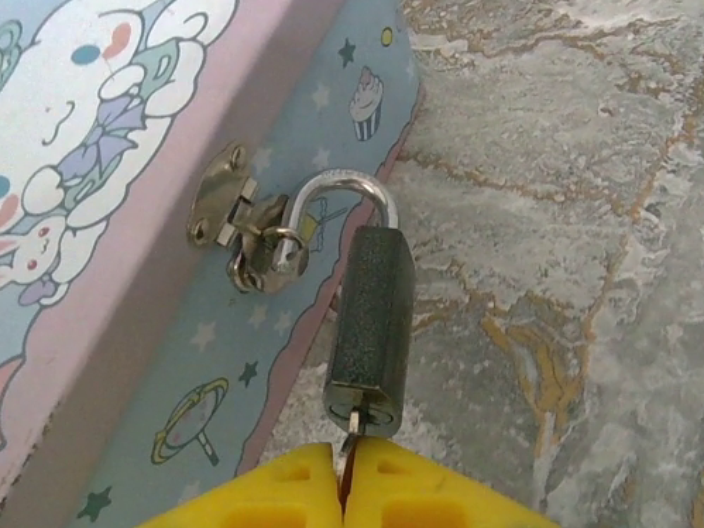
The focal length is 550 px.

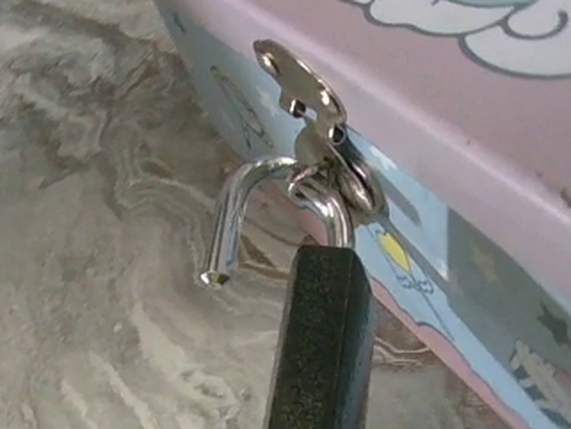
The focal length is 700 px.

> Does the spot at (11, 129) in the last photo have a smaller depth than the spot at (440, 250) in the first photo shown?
no
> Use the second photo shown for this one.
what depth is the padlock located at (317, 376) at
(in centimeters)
8.3 cm
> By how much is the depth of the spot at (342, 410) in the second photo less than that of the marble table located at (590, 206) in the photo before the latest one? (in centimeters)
6.5 cm
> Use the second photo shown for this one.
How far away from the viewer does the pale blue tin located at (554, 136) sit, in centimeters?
7.5 cm
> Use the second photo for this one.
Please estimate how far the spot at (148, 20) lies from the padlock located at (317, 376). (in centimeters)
22.5 cm
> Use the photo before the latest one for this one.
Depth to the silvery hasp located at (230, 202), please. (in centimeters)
10.2 cm
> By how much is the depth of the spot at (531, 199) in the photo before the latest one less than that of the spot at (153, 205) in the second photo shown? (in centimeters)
5.1 cm
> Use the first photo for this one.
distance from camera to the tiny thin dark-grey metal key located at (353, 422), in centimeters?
9.0 cm
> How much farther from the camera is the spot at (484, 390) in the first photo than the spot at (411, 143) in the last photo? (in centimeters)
4.7 cm
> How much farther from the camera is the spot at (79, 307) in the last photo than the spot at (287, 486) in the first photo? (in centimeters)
11.0 cm
